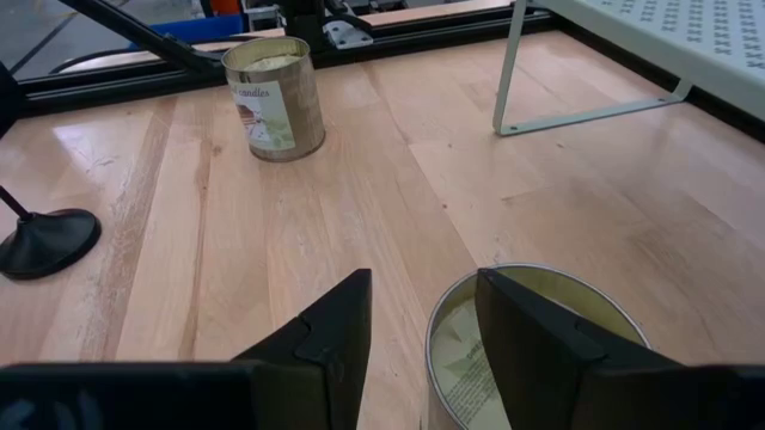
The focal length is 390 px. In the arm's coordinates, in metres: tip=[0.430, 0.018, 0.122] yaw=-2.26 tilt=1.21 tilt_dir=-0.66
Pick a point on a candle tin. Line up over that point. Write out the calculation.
Candle tin: pixel (464, 358)
Going straight down, the gripper lands at: (424, 343)
Error right in the picture ≈ 0.015 m
Error up in the picture ≈ 0.004 m
Picture right, in the arm's axes = (cos(yaw), sin(yaw)) = (cos(-2.26), sin(-2.26)) = (-0.636, -0.772)
Picture up, in the arm's axes = (-sin(yaw), cos(yaw)) = (0.772, -0.636)
Move = error right × picture right + error up × picture up = 0.015 × (-0.636, -0.772) + 0.004 × (0.772, -0.636) = (-0.006, -0.014) m
New position = tip + move = (0.430, 0.018) + (-0.006, -0.014) = (0.424, 0.004) m
Length of the move = √((-0.006)² + (-0.014)²) = 0.015 m
Already lined up (within 0.02 m)? 0.015 < 0.02, so yes
